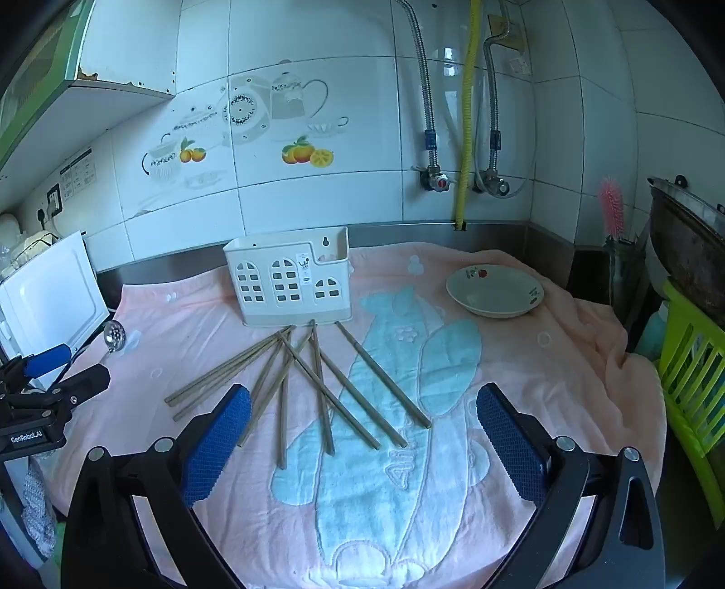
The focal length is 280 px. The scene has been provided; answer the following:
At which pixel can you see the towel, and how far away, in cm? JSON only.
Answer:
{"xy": [520, 363], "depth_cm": 33.3}

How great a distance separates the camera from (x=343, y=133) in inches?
17.76

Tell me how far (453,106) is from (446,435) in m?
0.571

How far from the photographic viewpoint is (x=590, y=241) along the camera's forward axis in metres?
0.424

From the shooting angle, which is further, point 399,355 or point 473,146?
point 473,146

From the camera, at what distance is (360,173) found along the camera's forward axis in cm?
49.6

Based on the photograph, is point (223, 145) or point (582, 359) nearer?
point (582, 359)

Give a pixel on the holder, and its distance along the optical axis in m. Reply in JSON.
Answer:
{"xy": [290, 281], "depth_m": 0.410}

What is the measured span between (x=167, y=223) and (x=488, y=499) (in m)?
0.722

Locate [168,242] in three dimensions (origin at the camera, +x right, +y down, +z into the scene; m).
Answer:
(-0.442, -0.150, 0.515)

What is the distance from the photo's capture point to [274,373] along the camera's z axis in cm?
35.6

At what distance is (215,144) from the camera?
1.401 ft

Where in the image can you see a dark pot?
(688, 245)

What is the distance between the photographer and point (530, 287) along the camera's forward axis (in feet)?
1.503

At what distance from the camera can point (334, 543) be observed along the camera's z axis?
16.9cm

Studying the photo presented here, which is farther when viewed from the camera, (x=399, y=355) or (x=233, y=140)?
(x=233, y=140)

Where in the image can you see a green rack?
(693,363)

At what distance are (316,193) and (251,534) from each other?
1.779 ft

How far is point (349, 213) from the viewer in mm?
537

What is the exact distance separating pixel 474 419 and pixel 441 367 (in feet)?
0.294

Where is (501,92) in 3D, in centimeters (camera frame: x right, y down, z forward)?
(29.9, -46.3, 40.6)

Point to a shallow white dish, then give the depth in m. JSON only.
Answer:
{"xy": [495, 290], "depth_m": 0.487}
